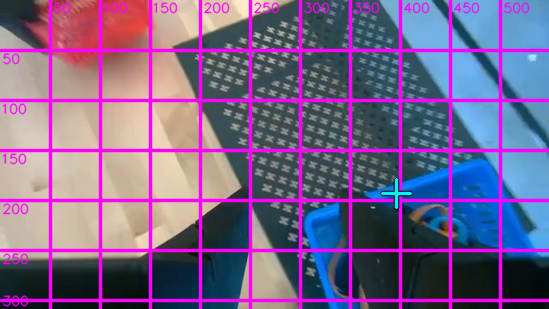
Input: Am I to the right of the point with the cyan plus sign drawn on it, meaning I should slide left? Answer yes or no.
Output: No
